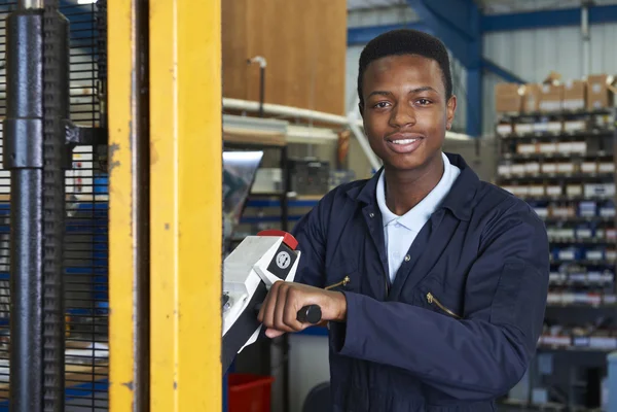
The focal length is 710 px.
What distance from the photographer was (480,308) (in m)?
1.48

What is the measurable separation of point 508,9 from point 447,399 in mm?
16313

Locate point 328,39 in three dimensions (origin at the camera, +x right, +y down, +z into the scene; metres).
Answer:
(0.17, -1.38, 5.94)

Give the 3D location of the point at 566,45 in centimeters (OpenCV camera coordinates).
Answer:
(584, -363, 1614)

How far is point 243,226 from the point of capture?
206 inches

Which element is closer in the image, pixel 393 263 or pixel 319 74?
pixel 393 263

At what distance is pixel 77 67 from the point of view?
47.8 inches

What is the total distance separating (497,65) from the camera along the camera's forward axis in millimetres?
16812

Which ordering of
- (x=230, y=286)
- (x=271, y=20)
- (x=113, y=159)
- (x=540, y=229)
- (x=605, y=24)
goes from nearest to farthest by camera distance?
(x=113, y=159) → (x=230, y=286) → (x=540, y=229) → (x=271, y=20) → (x=605, y=24)

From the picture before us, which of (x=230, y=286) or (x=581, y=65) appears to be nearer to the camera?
(x=230, y=286)

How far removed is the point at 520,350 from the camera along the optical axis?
1368 mm

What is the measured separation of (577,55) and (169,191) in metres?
16.7

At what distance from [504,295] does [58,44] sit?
0.94 meters

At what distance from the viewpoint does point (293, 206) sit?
5.41 meters

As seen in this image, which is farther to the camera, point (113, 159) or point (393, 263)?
point (393, 263)

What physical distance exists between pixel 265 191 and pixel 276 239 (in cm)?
379

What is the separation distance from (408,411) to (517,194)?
643 centimetres

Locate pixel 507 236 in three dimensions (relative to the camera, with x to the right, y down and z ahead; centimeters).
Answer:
(42, 6, 150)

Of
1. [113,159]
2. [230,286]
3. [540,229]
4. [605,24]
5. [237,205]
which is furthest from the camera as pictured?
[605,24]

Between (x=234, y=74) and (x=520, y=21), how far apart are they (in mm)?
12168

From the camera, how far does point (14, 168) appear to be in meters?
0.99

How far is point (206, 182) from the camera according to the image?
100cm

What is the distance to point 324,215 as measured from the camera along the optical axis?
6.30 feet
